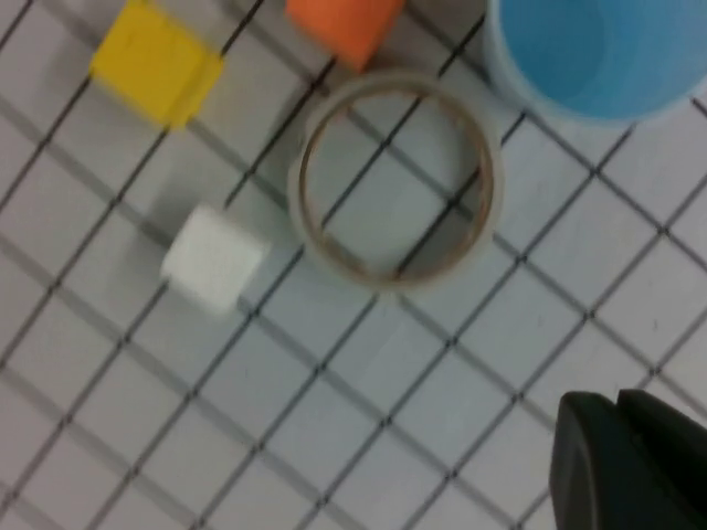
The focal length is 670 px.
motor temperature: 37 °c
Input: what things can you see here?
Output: some blocks, a ring and a blue cup
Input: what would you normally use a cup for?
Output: it's normally used for holding drinks.
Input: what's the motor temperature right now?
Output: the motor temperature is 37 °c.
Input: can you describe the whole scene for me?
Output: a few colourful items sit on a white surface marked with a grid of dark lines. there are yellow, orange and white blocks around a tan ring, with a light blue cup-like container at the top right. a dark gripper pokes in at the bottom right corner.
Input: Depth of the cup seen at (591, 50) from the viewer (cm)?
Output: It's roughly 29.3 cm from the lens.
